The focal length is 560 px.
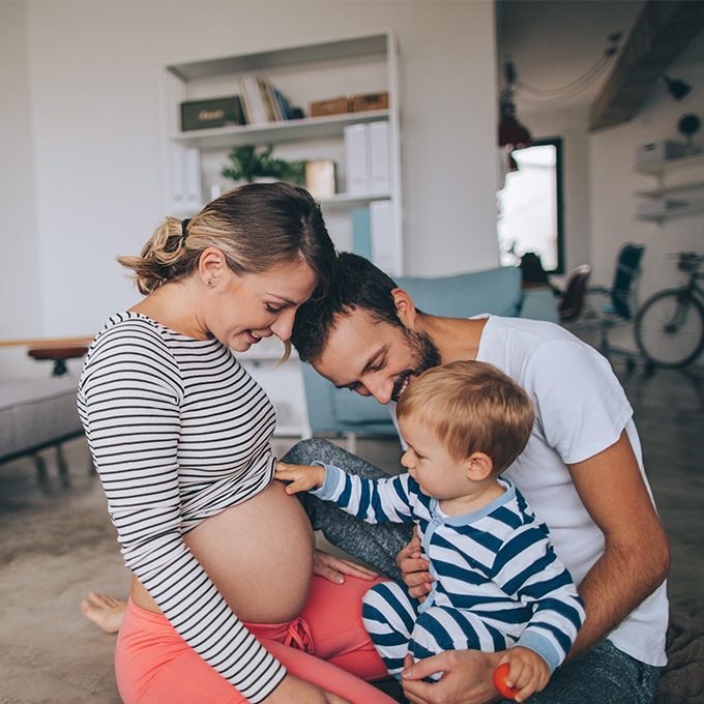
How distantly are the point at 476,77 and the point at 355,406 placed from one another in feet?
7.50

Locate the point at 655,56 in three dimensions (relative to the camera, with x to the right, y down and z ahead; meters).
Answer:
(2.70, -2.62, 4.93)

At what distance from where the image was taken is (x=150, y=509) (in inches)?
28.4

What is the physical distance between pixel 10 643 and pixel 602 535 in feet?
4.52

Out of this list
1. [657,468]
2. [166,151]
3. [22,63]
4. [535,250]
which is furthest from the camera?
[535,250]

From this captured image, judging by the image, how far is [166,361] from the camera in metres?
0.79

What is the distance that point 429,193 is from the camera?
3.54 metres

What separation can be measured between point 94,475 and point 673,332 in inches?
212

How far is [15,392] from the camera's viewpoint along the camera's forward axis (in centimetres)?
226

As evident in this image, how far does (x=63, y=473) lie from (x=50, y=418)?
1.89 feet

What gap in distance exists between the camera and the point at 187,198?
3.46 meters

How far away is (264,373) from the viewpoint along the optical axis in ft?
11.9

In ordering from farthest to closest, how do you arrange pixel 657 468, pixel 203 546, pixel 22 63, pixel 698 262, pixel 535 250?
pixel 535 250 > pixel 698 262 > pixel 22 63 > pixel 657 468 > pixel 203 546

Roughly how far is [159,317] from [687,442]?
296cm

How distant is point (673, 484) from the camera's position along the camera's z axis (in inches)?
90.8

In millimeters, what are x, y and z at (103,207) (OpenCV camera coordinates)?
(-1779, -1032, 3973)

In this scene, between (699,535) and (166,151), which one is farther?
(166,151)

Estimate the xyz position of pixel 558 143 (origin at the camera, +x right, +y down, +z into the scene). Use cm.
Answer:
(268, -271, 722)

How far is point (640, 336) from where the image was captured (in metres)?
5.85

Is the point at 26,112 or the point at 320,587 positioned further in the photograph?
the point at 26,112

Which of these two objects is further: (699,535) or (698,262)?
(698,262)

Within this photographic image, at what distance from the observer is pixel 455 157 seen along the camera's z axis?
3498 millimetres

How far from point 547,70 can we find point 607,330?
10.2ft
